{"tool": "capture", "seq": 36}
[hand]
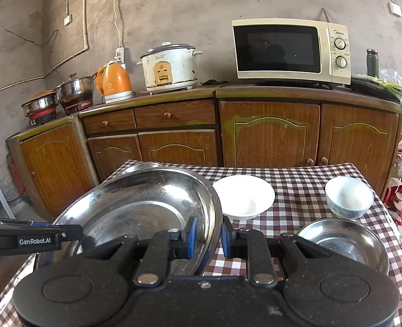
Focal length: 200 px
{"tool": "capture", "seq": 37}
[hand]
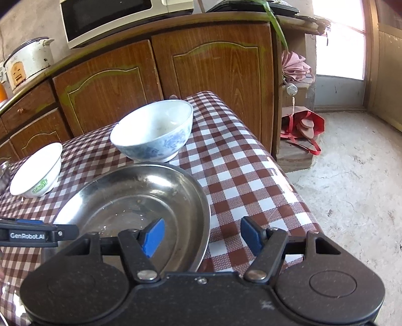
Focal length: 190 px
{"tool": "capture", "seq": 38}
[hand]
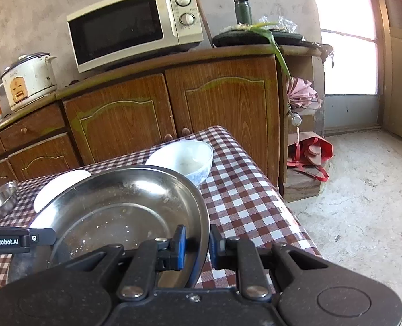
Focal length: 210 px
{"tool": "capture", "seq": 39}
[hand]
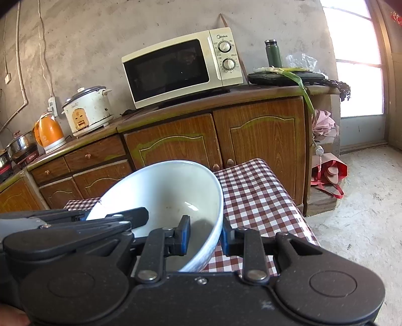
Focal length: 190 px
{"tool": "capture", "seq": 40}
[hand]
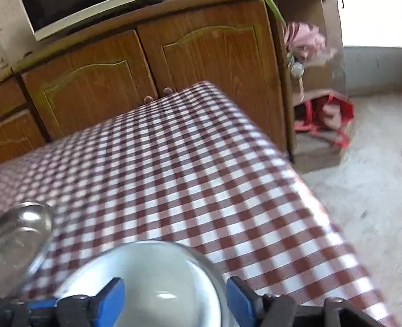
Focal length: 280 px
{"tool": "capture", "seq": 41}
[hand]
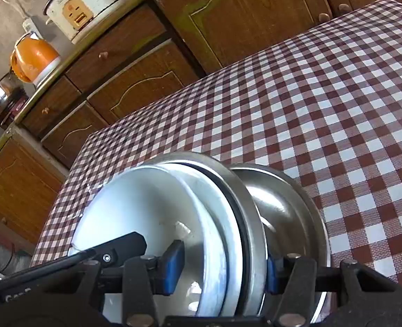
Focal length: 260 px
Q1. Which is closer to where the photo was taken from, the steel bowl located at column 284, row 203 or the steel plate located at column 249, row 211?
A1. The steel plate.

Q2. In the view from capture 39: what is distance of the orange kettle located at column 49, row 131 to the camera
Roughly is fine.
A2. About 85 cm.

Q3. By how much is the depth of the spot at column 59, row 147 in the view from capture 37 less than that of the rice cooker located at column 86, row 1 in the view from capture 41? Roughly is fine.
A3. 38 cm.

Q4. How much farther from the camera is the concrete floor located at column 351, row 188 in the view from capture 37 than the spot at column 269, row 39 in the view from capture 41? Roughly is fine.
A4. 10 cm.

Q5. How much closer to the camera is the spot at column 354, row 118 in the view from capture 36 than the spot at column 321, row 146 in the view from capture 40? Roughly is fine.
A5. 50 cm.

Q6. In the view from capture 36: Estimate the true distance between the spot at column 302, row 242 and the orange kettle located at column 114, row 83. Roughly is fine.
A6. About 114 cm.

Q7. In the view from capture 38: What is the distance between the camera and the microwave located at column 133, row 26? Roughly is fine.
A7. About 60 cm.

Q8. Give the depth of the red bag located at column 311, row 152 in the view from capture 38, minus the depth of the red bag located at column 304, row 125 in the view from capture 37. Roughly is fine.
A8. 16 cm.

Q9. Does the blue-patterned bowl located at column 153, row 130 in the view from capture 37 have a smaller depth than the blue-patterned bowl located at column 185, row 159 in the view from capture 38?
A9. Yes.

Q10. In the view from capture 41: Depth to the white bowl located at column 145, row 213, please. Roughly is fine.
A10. About 18 cm.

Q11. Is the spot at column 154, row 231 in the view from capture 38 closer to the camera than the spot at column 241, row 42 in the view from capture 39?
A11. Yes.

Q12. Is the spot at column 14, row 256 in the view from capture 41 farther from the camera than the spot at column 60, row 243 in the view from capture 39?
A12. Yes.

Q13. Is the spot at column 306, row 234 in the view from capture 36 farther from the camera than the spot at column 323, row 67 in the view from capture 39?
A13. No.

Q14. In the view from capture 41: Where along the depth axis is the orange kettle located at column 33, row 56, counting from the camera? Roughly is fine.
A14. About 84 cm.

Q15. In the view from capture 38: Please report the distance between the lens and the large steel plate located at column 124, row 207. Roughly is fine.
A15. About 20 cm.

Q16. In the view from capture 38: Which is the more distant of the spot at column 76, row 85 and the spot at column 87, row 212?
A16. The spot at column 76, row 85.

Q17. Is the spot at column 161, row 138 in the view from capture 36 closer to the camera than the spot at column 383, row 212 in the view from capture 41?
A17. No.

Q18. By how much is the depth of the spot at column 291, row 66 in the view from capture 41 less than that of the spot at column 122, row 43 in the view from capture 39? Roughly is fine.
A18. 54 cm.

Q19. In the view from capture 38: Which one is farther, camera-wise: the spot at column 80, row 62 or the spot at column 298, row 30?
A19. The spot at column 298, row 30.

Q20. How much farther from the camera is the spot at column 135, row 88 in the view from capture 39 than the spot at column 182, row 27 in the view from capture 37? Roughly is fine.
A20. 29 cm.

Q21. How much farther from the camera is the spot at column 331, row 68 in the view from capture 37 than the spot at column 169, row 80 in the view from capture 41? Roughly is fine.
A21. 37 cm.

